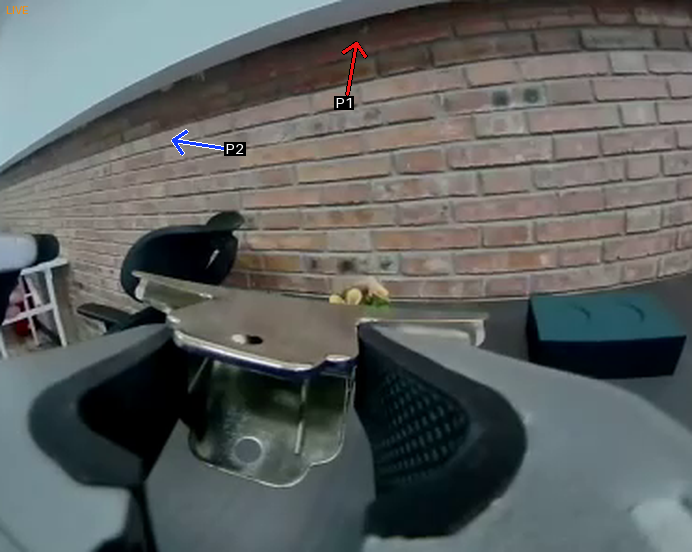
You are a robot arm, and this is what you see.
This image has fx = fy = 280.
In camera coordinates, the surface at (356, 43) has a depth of 51.3 centimeters.
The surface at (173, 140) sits 70.3 centimeters from the camera.
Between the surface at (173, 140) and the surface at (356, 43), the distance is 63.3 centimeters.
